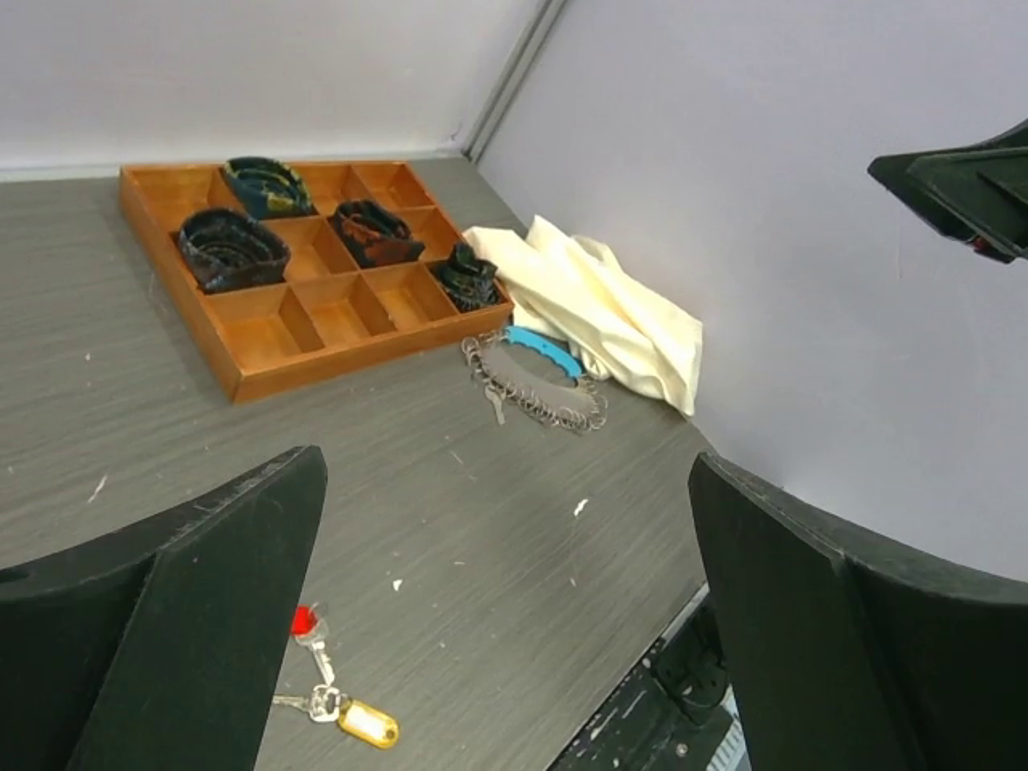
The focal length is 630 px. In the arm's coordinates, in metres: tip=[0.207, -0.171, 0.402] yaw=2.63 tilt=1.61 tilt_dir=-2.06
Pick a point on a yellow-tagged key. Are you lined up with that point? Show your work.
Yellow-tagged key: pixel (362, 722)
Going straight down, the gripper lands at: (231, 770)
Offset right in the image ≈ 0.081 m
Offset up in the image ≈ 0.038 m
Image right, in the arm's axes = (cos(yaw), sin(yaw)) = (cos(2.63), sin(2.63)) = (-0.872, 0.490)
Image up, in the arm's axes = (-sin(yaw), cos(yaw)) = (-0.490, -0.872)
Move = offset right * image right + offset up * image up = 0.081 * (-0.872, 0.490) + 0.038 * (-0.490, -0.872) = (-0.089, 0.007) m
Target = tip + move = (0.207, -0.171) + (-0.089, 0.007) = (0.118, -0.164) m
Length of the move = sqrt((-0.089)^2 + 0.007^2) = 0.089 m
Lined up (within 0.02 m)? 0.089 >= 0.02, so no
